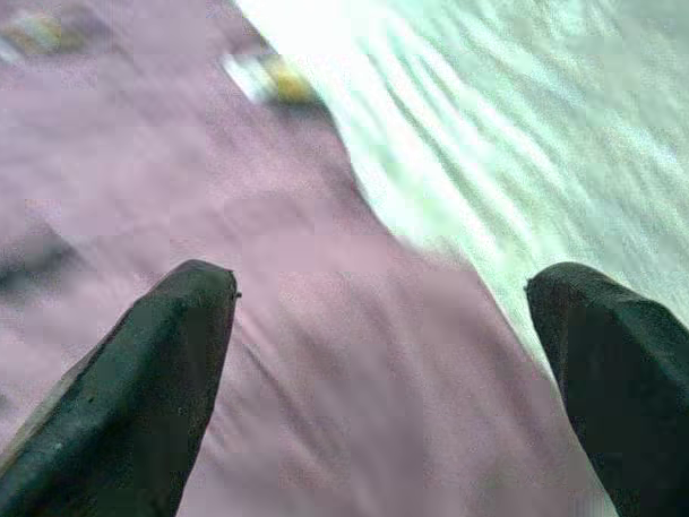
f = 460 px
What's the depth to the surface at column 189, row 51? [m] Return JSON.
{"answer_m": 0.407}
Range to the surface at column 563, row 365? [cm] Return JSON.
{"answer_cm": 9.0}
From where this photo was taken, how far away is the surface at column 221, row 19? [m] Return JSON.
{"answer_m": 0.462}
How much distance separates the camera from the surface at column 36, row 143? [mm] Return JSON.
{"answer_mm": 309}
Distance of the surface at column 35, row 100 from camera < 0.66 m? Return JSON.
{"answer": true}
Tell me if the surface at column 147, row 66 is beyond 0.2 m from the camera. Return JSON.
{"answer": true}
